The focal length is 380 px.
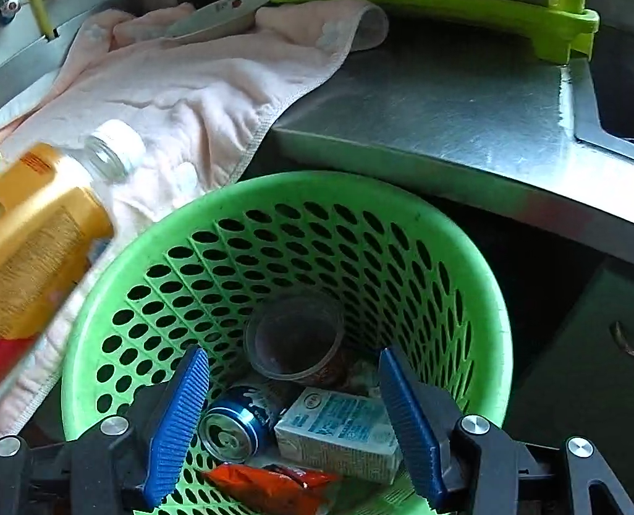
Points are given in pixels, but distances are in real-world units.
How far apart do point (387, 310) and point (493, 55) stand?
10.97 inches

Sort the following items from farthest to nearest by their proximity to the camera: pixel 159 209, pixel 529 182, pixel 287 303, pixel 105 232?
1. pixel 287 303
2. pixel 159 209
3. pixel 529 182
4. pixel 105 232

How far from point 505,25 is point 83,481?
1.457ft

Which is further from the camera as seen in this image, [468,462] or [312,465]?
[312,465]

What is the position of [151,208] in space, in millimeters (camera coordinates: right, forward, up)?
(-124, 266, 37)

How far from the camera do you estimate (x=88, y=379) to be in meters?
0.205

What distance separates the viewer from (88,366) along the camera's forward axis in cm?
20.9

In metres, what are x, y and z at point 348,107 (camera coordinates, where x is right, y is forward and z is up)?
(0.026, 0.281, 0.117)

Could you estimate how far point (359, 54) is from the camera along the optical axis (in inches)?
13.74

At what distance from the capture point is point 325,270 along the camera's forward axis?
336 millimetres

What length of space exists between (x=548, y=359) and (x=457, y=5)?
13.69 inches

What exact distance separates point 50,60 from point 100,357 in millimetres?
624

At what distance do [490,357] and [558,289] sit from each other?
5.06 inches

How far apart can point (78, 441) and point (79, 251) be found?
0.304ft

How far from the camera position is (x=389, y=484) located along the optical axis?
10.66 inches

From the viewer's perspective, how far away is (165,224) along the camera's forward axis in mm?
270

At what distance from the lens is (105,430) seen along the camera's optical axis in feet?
0.225

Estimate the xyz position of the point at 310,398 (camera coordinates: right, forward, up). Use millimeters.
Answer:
(-5, 326, -127)

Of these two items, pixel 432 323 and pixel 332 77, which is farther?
pixel 332 77

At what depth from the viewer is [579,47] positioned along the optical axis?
298 mm

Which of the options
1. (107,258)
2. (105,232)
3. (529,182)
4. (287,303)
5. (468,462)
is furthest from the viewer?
(287,303)

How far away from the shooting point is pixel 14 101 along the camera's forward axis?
45.1cm
